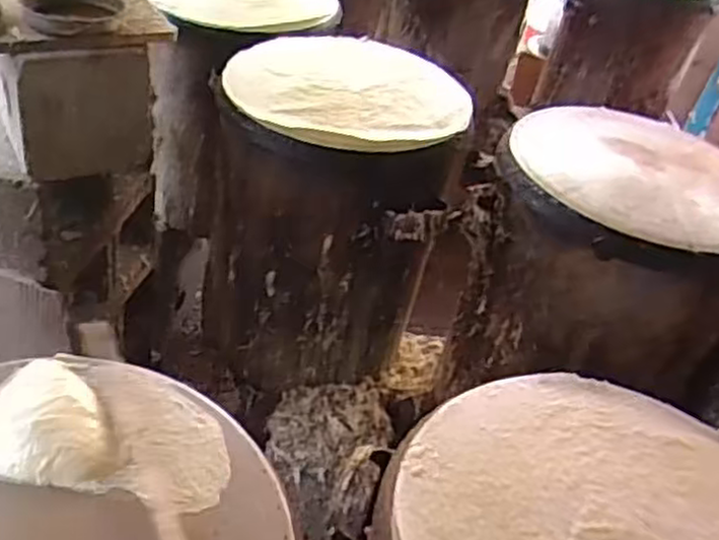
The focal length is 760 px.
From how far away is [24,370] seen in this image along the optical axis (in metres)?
0.629

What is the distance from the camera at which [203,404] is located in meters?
0.650

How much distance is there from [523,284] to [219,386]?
0.548m

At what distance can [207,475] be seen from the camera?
0.588 metres

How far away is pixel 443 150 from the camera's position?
3.635 ft

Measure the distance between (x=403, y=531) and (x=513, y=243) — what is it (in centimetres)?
58.7

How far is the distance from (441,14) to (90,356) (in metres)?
1.579

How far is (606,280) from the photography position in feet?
3.359

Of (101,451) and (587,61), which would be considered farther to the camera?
(587,61)

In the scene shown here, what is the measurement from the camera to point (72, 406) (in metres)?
0.594

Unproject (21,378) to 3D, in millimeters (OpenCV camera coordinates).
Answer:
(-287, 92, 619)

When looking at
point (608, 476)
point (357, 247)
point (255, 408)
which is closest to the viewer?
point (608, 476)

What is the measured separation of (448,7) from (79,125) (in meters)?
1.228

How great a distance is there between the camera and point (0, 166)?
1.088m

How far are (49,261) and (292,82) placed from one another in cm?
47.0

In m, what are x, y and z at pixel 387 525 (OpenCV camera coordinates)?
(0.022, 0.200, 0.596)

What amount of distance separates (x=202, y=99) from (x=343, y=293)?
489 mm

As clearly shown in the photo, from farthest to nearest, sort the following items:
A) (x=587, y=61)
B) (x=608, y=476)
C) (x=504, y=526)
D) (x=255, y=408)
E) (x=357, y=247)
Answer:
(x=587, y=61), (x=255, y=408), (x=357, y=247), (x=608, y=476), (x=504, y=526)

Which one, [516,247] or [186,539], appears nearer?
[186,539]

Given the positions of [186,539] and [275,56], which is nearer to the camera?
[186,539]

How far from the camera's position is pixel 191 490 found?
57.4cm

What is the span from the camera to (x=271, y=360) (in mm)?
1279

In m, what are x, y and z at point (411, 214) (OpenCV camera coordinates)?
(0.073, -0.079, 1.101)
